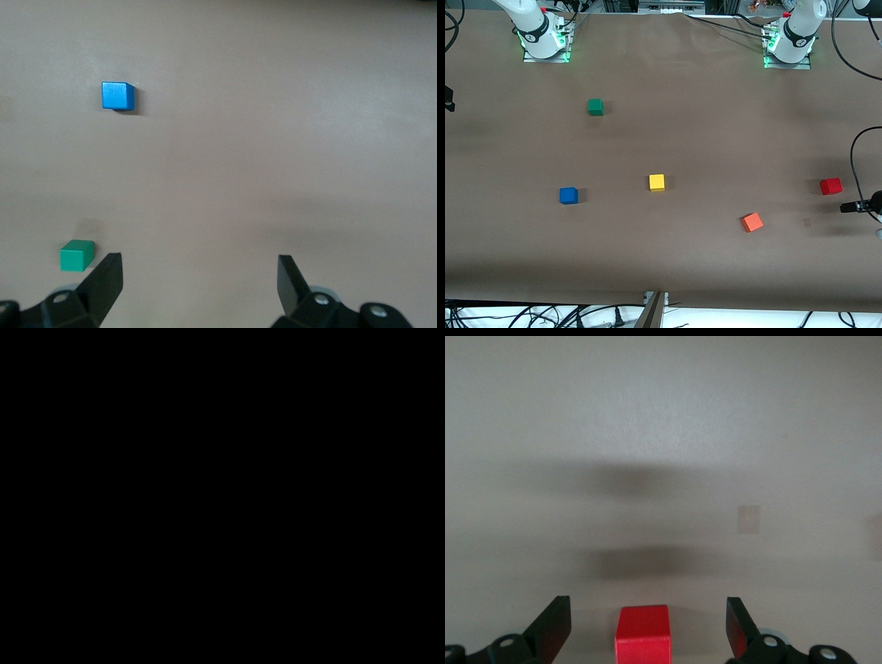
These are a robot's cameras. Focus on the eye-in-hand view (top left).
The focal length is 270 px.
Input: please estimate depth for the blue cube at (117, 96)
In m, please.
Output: 0.506
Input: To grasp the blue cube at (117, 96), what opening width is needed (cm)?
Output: 6.4
